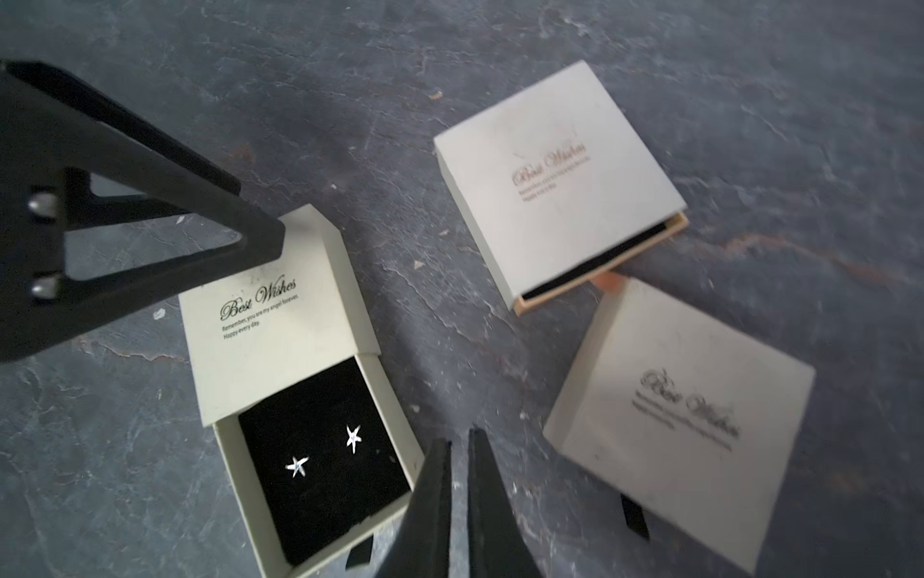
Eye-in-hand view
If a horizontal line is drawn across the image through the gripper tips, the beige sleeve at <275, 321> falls above it.
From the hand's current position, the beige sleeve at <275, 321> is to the left.
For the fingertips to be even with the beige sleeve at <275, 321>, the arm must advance 7.1 cm.
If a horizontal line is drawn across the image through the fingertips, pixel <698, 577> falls below it.
